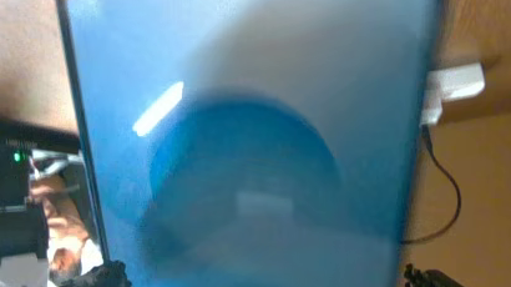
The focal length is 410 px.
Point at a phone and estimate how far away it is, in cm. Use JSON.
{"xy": [249, 54], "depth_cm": 8.1}
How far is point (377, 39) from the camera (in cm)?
7.7
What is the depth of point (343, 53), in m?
0.08
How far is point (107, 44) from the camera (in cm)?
8.4
